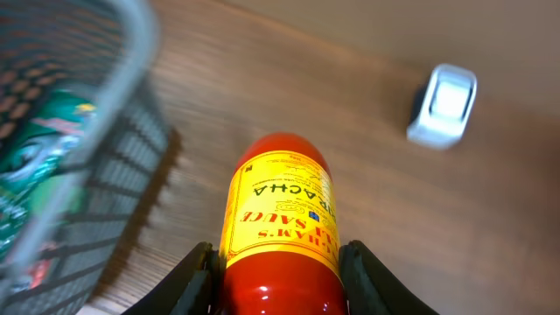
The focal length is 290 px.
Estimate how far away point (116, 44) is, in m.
0.351
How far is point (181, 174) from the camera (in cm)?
51.2
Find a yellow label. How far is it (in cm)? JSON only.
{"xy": [281, 211], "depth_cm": 9.3}
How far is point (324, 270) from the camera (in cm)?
8.2
